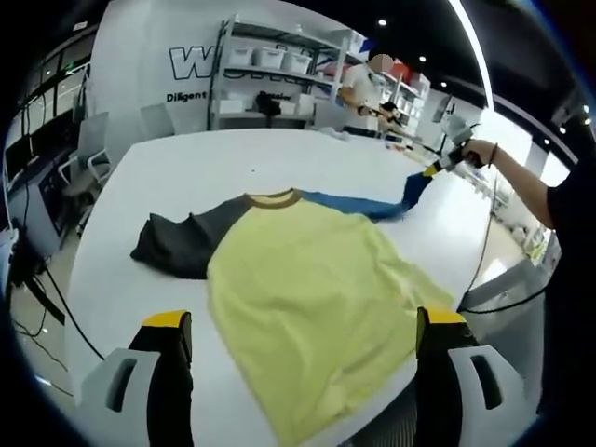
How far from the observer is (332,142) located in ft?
3.483

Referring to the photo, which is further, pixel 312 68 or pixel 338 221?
pixel 312 68

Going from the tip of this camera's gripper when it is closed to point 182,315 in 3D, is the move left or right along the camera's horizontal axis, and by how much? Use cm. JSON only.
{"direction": "left", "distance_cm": 6.6}

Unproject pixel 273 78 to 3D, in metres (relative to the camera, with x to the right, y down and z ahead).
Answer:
(-0.417, -2.064, 2.255)

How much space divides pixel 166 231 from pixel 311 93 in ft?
10.494

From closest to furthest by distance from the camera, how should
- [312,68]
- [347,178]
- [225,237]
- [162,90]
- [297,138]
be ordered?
1. [225,237]
2. [347,178]
3. [297,138]
4. [162,90]
5. [312,68]

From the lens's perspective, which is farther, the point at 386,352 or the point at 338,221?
the point at 338,221

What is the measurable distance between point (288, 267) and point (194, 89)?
8.603 feet

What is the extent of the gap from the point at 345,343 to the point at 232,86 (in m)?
2.822

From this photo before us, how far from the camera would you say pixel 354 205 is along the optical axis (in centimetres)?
47.2

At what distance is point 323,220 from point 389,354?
0.922 ft

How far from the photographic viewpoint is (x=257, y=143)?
2.554 feet

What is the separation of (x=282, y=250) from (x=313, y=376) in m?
0.197

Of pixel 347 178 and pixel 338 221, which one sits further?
pixel 347 178

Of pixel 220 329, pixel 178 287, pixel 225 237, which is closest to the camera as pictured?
pixel 220 329

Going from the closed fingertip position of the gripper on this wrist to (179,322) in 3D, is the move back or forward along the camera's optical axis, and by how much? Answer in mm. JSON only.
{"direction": "back", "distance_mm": 44}

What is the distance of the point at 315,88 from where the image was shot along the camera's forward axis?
2.640 m

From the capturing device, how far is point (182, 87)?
1642 mm

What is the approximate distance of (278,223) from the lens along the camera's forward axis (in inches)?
14.46

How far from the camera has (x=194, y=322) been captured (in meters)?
0.190

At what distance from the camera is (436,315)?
0.083m

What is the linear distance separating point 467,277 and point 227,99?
243.4cm

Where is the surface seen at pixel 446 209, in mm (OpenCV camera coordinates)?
(565, -55, 624)

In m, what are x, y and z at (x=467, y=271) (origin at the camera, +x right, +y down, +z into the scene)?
(0.402, 0.118, 0.347)

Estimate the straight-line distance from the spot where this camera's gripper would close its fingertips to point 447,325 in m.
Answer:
0.094

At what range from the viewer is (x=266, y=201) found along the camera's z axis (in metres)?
0.419

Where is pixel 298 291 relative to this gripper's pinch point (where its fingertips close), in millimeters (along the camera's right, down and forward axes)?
(-3, 42, 135)
